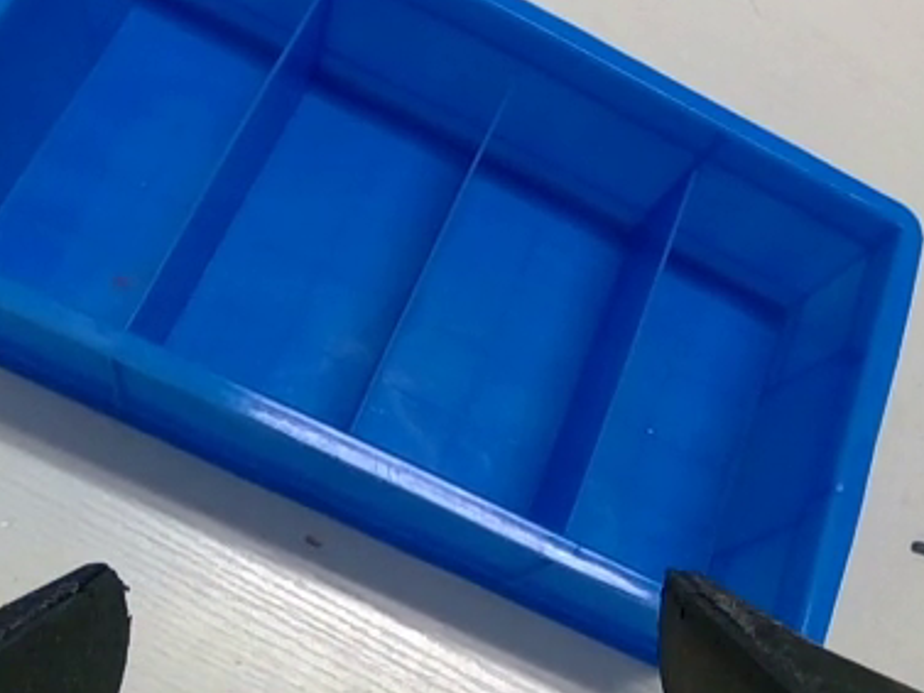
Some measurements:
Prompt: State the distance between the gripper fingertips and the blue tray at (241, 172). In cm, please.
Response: 26.8 cm

